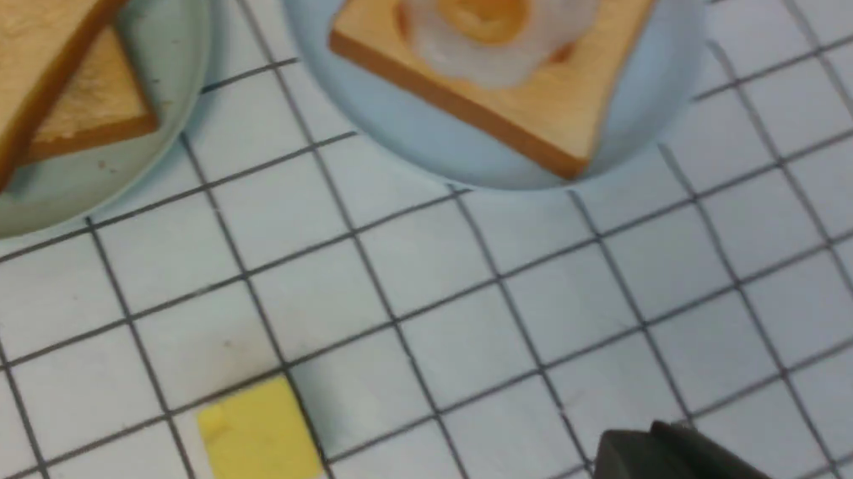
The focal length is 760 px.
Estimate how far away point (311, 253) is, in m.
0.311
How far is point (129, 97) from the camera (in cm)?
29.8
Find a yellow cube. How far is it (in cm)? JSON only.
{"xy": [258, 442], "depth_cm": 25.9}
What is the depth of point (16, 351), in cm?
29.1
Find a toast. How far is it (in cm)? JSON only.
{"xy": [543, 115], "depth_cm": 31.2}
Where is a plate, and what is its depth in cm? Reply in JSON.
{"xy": [74, 183], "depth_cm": 30.3}
